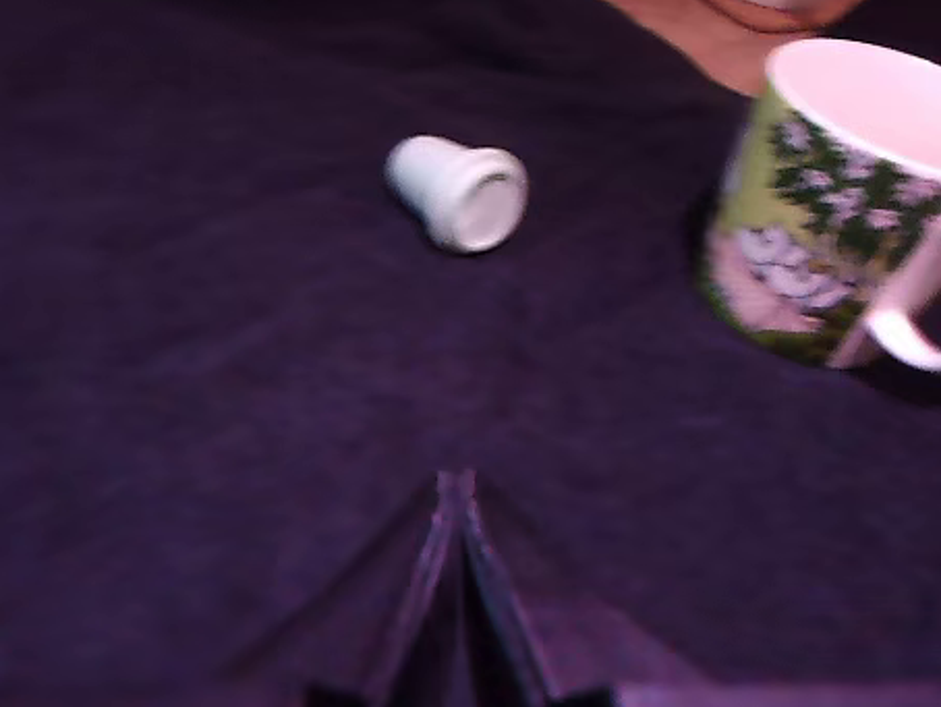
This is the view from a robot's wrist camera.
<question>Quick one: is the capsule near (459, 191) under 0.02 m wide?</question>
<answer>no</answer>
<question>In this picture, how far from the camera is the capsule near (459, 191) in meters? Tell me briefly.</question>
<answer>Roughly 0.300 m from the viewpoint.</answer>
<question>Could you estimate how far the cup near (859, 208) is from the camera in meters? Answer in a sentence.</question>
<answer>I'd estimate 0.267 m.</answer>
